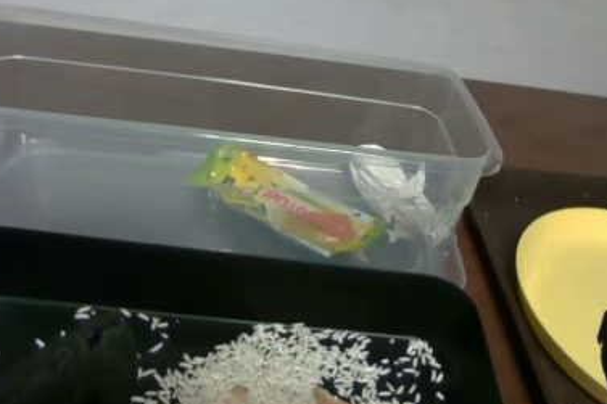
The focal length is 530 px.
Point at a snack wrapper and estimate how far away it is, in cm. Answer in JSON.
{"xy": [255, 189], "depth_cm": 26.9}
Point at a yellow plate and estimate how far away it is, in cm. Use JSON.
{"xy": [602, 258], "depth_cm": 38.2}
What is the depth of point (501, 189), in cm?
43.8
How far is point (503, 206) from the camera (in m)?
0.42
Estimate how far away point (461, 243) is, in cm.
37.4
